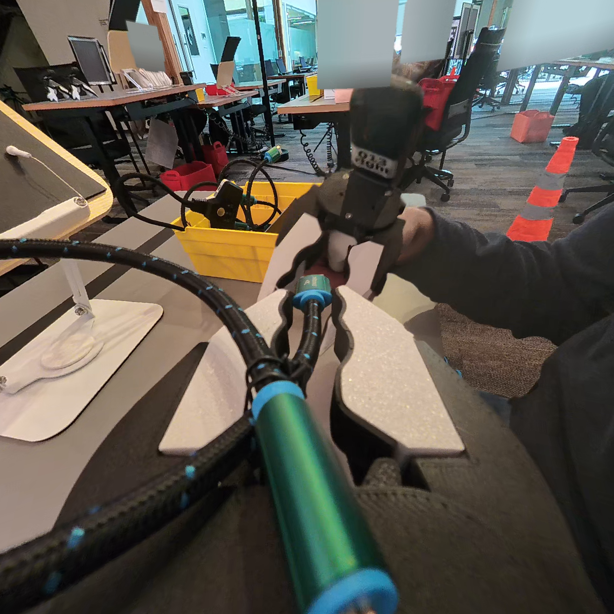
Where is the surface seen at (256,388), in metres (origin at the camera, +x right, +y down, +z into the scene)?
(-0.012, 0.020, 0.069)

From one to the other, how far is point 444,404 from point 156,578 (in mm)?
66

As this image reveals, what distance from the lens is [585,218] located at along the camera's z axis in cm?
197.2

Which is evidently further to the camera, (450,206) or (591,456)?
(450,206)

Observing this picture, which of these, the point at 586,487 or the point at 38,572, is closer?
the point at 38,572

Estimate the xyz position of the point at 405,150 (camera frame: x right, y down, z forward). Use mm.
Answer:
(70, -110, 202)

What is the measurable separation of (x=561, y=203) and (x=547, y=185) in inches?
61.78

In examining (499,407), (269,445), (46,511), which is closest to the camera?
(269,445)

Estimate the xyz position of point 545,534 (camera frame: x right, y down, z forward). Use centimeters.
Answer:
(4.1, 4.0, 4.7)

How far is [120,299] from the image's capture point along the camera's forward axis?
495mm

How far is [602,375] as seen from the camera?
0.708 ft

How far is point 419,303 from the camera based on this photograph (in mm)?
425

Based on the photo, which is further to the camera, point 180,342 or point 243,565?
point 180,342

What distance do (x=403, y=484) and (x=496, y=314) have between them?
0.364 metres

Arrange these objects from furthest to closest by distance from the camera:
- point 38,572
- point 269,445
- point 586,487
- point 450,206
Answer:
1. point 450,206
2. point 586,487
3. point 269,445
4. point 38,572

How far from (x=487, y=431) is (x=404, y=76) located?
197mm

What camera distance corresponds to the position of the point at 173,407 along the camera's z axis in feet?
0.235

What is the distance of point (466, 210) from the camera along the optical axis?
7.407ft

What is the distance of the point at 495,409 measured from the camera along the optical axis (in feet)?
1.111

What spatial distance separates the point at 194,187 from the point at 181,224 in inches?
2.80

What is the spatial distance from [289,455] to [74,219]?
16.41 inches

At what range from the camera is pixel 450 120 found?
212.6 cm

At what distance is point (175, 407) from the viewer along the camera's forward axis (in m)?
0.071
